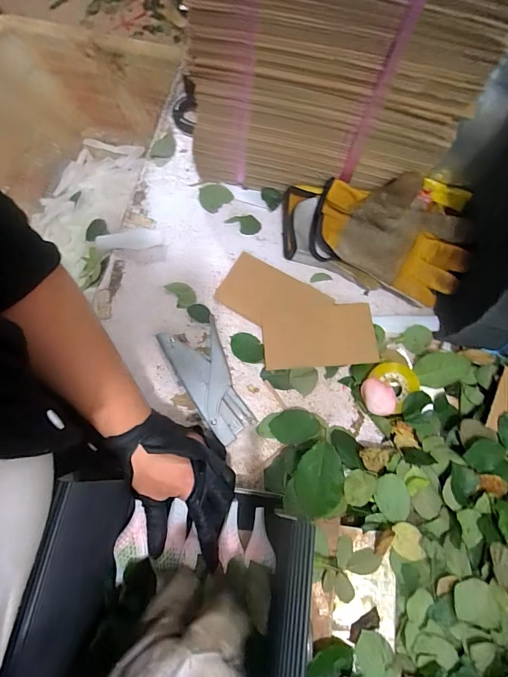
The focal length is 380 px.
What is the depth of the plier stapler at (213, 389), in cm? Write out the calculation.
Edges: (182, 341), (226, 447)
Physical size: about 13.6 cm
Size in the image = sqrt((226 - 182)^2 + (447 - 341)^2) = 115 px
Distance = focal length * physical size / size in the image = 380 * 13.6 / 115 = 44.9 cm
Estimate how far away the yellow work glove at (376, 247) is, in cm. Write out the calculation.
Edges: (283, 196), (467, 257)
Physical size: about 23.8 cm
Size in the image = sqrt((467 - 283)^2 + (257 - 196)^2) = 194 px
Distance = focal length * physical size / size in the image = 380 * 23.8 / 194 = 46.6 cm
